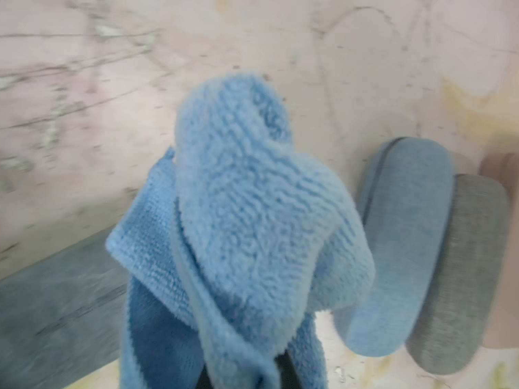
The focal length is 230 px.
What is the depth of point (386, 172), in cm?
16.8
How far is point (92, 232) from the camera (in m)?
0.160
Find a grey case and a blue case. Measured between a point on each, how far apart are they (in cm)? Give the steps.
Grey case: pixel (462, 277), depth ≈ 18.3 cm
Blue case: pixel (406, 249), depth ≈ 17.1 cm
Gap in the image plane ≈ 5.8 cm
Depth gap = 18.3 − 17.1 = 1.2 cm
Total distance = √(gap in the image plane² + depth gap²) = √(5.8² + 1.2²) = 5.9 cm
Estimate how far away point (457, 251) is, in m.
0.181
